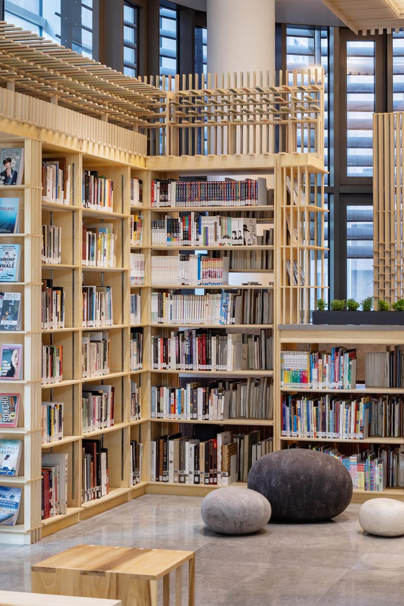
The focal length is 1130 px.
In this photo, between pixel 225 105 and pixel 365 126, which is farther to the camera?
pixel 365 126

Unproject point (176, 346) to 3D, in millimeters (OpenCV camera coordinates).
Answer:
(-231, 397, 10235)

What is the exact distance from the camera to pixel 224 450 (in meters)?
10.1

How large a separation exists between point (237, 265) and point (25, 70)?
10.4ft

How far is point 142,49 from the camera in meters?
12.4

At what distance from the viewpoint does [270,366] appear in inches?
397

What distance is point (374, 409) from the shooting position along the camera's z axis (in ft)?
31.4

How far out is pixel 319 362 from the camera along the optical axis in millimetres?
9743

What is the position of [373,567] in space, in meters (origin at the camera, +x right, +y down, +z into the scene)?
(1.09, 1.68, 7.27)

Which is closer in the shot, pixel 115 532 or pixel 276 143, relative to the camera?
pixel 115 532

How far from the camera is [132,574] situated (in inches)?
185

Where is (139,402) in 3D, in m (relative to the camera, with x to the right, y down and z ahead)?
(-0.56, 0.89, 10.14)

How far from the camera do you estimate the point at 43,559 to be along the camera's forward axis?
23.9ft

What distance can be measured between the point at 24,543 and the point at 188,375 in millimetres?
3104

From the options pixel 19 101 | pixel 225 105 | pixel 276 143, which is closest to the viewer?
pixel 19 101

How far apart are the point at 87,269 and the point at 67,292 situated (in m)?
0.39

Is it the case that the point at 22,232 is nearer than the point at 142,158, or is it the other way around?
the point at 22,232

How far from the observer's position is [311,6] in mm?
13038

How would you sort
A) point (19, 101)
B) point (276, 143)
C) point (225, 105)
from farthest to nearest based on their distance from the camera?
point (276, 143) > point (225, 105) > point (19, 101)

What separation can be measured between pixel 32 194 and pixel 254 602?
3216 millimetres

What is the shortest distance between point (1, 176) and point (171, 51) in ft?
18.7

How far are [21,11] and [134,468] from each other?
17.0ft

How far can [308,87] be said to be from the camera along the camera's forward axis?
9.95 m
